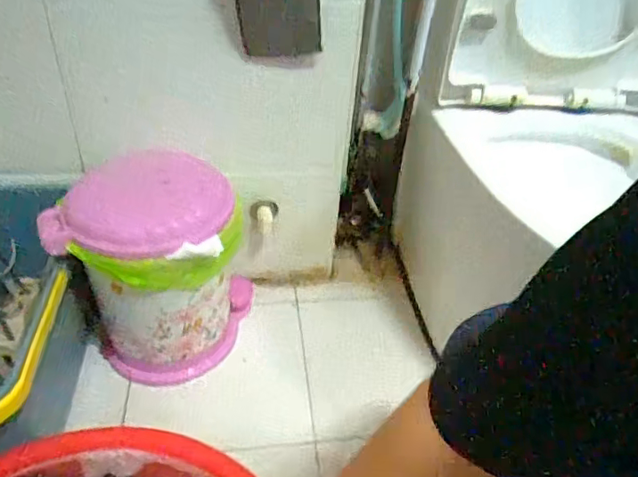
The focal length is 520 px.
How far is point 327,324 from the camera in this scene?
1.047m

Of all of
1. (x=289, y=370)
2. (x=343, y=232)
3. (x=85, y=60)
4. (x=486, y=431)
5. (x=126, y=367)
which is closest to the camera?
(x=486, y=431)

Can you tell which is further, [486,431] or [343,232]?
[343,232]

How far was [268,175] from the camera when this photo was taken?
38.67 inches

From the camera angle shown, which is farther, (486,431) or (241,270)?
(241,270)

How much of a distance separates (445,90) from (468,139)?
0.104m

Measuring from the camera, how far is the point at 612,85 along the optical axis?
839 millimetres

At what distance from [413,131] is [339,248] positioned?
40.7 cm

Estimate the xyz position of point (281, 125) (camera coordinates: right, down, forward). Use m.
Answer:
(-0.069, -0.207, 0.936)

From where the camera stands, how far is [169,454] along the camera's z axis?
0.644 m

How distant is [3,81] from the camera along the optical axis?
823mm

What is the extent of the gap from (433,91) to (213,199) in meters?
0.397

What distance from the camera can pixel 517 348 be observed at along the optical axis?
32.6cm

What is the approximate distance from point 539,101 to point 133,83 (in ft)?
2.199

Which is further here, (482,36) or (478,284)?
(478,284)

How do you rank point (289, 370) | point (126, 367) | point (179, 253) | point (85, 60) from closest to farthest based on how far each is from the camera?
point (179, 253)
point (85, 60)
point (126, 367)
point (289, 370)

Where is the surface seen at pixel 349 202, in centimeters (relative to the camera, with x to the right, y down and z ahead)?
(6.8, -8.0, 113.6)

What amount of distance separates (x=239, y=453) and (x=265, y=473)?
52 mm

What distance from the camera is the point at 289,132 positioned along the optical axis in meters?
0.950

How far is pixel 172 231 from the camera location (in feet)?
2.339

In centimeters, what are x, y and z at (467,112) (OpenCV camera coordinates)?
(24.8, -21.1, 86.0)

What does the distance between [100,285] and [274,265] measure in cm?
40.9

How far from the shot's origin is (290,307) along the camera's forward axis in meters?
1.043
